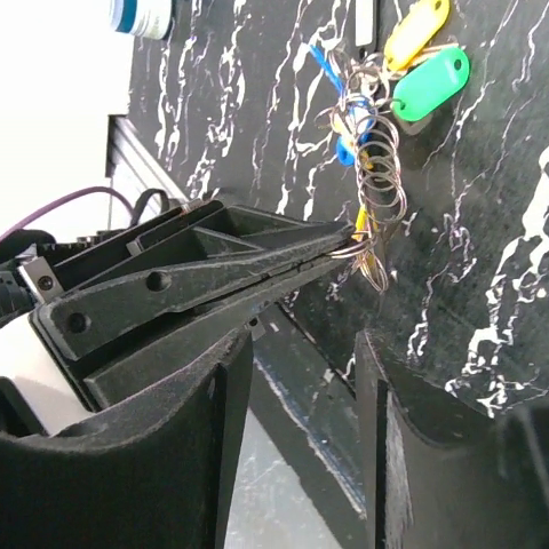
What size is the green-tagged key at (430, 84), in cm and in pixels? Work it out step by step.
True span ≈ 5.0 cm
Edges: (395, 110), (467, 57)
Apparent span = sqrt((467 - 395)^2 + (110 - 57)^2) = 89 px
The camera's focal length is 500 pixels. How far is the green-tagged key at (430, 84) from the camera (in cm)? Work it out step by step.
Depth = focal length * true span / apparent span = 500 * 5.0 / 89 = 28.1 cm
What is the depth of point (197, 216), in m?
0.240
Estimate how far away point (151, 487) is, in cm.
6.3
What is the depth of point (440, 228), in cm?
28.5
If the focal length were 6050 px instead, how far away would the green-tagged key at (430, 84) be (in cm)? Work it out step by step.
Depth = focal length * true span / apparent span = 6050 * 5.0 / 89 = 339.9 cm
